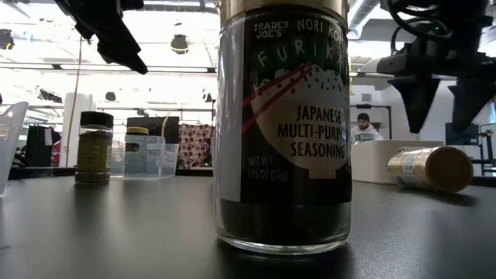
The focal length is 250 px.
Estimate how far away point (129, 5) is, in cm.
41.1
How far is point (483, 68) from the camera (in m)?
0.347
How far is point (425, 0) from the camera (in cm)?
29.6
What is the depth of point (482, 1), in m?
0.299
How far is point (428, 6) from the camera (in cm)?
30.9
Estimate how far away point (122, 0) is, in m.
0.397
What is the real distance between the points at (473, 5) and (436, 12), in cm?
3.5
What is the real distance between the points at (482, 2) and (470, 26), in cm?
3.0
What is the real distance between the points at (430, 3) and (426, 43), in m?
0.055
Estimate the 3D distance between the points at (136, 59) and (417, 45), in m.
0.419
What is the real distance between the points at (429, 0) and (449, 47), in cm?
6.3
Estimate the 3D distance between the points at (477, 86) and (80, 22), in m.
0.564
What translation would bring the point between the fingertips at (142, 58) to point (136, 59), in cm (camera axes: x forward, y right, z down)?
2.8, -2.2, -0.8
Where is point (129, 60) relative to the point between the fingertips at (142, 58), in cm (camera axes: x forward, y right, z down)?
2.6, -3.2, -0.5
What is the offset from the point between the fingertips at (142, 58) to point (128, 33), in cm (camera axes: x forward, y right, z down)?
-3.6, -0.4, -2.2
